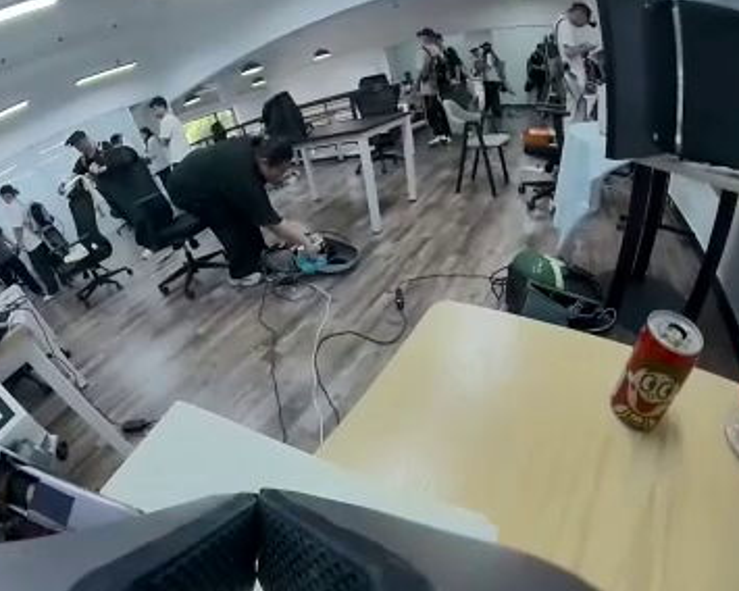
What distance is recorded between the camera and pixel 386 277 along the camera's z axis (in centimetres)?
187.1

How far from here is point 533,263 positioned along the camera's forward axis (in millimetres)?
1328

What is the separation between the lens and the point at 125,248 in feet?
11.457

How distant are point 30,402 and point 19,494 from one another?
2347 millimetres

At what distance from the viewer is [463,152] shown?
2685 millimetres

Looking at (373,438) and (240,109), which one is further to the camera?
(240,109)

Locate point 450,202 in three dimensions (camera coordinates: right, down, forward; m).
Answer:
(0.687, -0.762, 2.709)

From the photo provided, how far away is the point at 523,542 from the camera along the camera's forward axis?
18.9cm

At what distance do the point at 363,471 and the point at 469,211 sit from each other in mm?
2542

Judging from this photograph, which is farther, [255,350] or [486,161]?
[486,161]

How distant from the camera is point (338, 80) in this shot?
16.334 feet

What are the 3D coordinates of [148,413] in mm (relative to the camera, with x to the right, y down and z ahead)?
(-1007, 552, 1152)

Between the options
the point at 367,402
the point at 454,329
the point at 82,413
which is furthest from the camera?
the point at 82,413

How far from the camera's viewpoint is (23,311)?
1.996 ft

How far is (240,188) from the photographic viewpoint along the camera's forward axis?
1606 mm

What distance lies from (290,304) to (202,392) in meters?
0.714

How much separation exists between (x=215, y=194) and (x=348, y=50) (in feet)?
16.209

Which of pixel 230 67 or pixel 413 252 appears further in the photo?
pixel 230 67

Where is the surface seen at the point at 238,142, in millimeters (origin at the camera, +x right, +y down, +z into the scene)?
(-686, -894, 1608)

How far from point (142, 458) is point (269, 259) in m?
2.005

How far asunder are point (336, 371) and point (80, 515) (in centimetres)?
121.0

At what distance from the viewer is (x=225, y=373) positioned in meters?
1.347

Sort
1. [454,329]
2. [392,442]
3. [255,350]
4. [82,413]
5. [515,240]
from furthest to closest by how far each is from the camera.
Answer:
[515,240], [255,350], [82,413], [454,329], [392,442]
